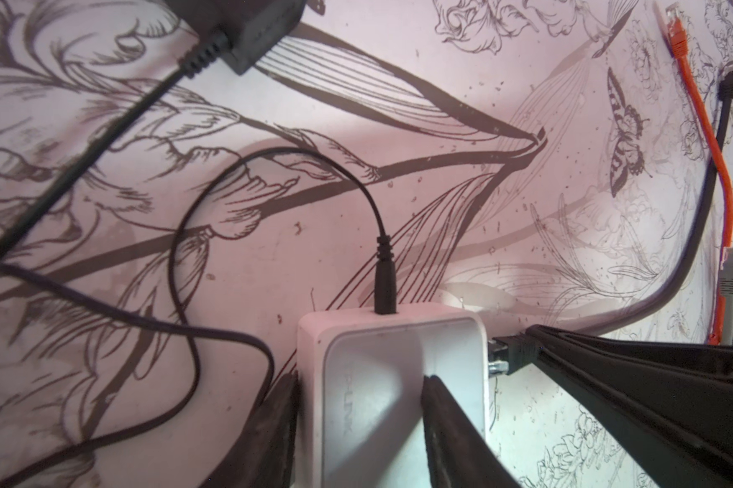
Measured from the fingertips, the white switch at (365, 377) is 0.6 in away.
